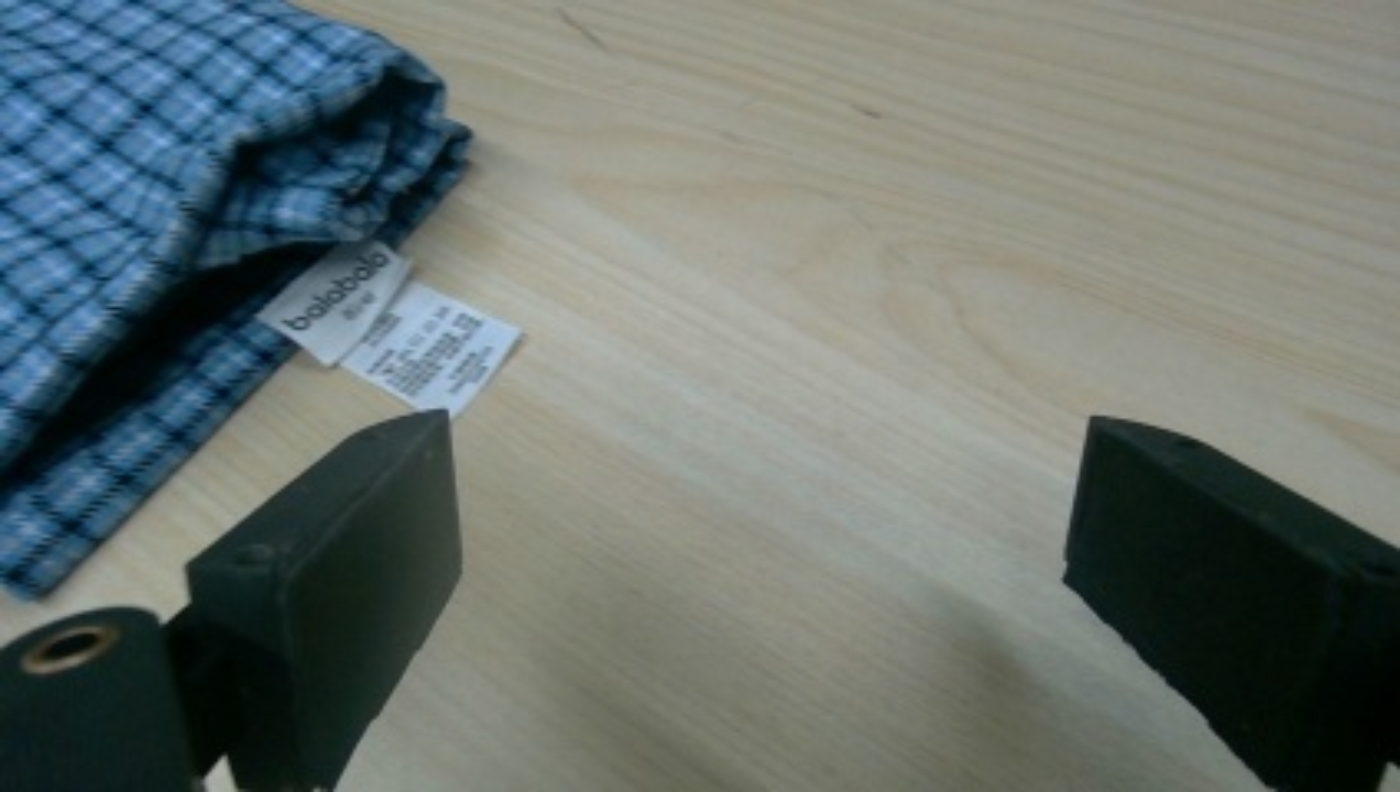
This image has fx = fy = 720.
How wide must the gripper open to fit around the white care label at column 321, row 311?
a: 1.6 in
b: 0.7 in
b
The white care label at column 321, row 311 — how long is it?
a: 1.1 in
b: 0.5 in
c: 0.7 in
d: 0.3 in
a
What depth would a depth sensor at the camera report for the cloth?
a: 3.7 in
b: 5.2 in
b
